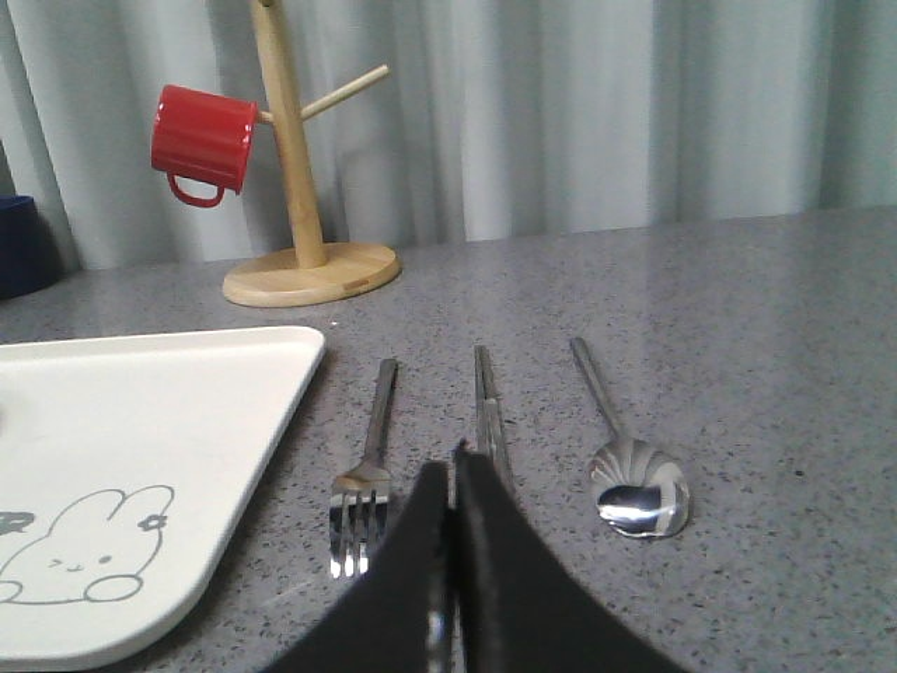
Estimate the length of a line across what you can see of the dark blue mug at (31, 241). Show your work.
Actual span ≈ 8.5 cm
Endpoints: (31, 198), (31, 292)
Span in the image = 292 - 198 = 94 px
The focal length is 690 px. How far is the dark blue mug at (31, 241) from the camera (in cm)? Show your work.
Distance = focal length · actual span / span in the image = 690 · 8.5 / 94 = 62.4 cm
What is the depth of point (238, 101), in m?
0.533
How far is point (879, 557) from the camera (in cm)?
23.5
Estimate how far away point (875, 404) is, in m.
0.325
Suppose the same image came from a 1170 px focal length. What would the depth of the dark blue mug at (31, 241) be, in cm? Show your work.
Distance = focal length · actual span / span in the image = 1170 · 8.5 / 94 = 105.8 cm
